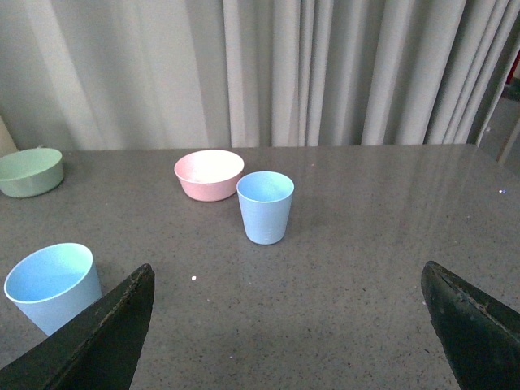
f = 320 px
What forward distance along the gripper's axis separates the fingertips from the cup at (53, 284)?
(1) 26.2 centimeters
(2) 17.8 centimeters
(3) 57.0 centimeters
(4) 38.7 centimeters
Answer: (2) 17.8 centimeters
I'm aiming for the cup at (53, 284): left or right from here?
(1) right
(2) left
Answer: (2) left
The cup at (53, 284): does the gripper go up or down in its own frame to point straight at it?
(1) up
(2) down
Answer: (2) down
